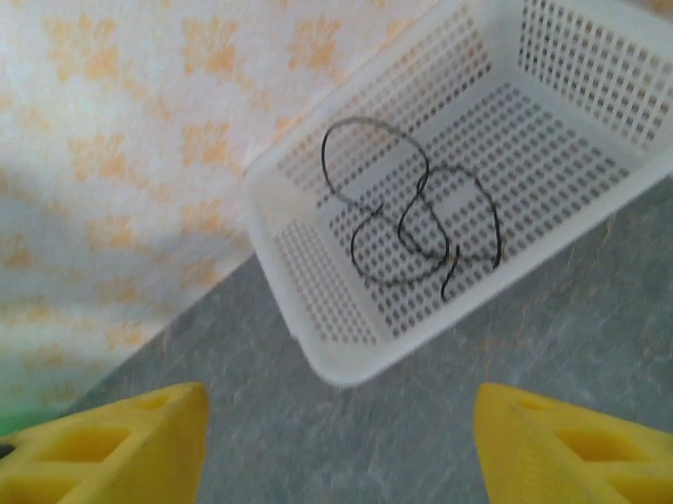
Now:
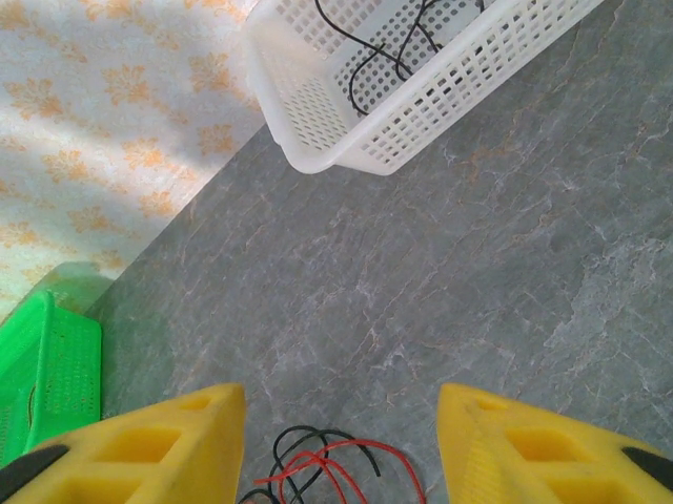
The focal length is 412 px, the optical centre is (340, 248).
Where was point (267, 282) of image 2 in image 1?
[262, 448]
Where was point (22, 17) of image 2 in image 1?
[2, 182]
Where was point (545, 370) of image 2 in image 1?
out of view
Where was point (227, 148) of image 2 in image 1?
[209, 280]
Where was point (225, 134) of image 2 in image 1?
[208, 268]
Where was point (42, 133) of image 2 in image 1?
[2, 284]
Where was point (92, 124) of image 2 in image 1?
[63, 270]
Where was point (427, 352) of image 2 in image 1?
out of view
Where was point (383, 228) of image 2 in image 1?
[394, 406]
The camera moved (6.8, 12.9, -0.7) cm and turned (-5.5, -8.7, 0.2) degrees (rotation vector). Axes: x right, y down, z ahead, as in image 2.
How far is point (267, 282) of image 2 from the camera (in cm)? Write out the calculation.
Same point in image 1: (262, 448)
Lens distortion: small
Corrected for the turn = (262, 448) rotated by (5.5, 8.7, -0.2) degrees = (328, 398)
Parallax in y = 398 − 282 = 116 px
Pixels from centre = 398 − 248 = 150 px
Depth = (focal length × move down − pixels from centre × move ahead) / parallax = (412 × 12.9 − 150 × (-0.7)) / 116 = (5314.8 − (-105)) / 116 = 5419.8 / 116 = 46.7 cm
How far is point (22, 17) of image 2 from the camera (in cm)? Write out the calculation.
Same point in image 1: (2, 182)
Lens distortion: small
Corrected for the turn = (2, 182) rotated by (5.5, 8.7, -0.2) degrees = (90, 151)
Parallax in y = 151 − 17 = 134 px
Pixels from centre = 151 − 248 = -97 px
Depth = (focal length × move down − pixels from centre × move ahead) / parallax = (412 × 12.9 − (-97) × (-0.7)) / 134 = (5314.8 − 67.9) / 134 = 5246.9 / 134 = 39.2 cm
